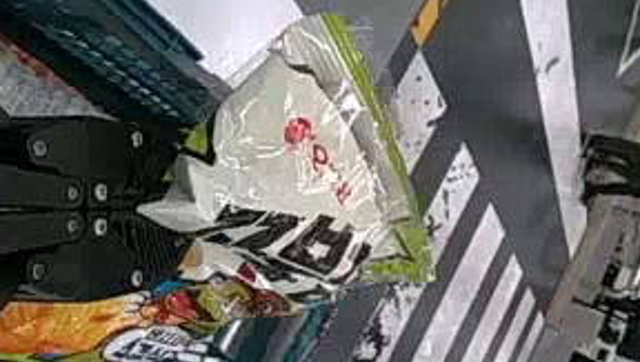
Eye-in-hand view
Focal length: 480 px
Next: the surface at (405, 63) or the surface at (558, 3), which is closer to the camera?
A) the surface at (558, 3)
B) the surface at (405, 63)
B
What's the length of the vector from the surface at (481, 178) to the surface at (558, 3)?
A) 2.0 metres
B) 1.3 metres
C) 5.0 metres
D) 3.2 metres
B
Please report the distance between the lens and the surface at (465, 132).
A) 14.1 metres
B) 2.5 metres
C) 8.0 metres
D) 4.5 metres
B
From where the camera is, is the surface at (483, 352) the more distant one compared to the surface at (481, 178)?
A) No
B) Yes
B
